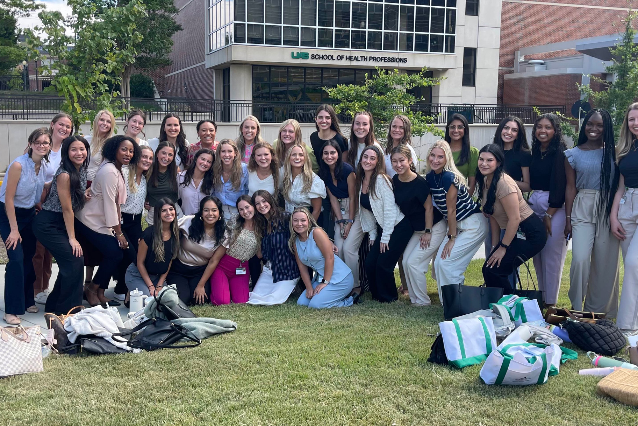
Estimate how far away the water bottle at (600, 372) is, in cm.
435.9
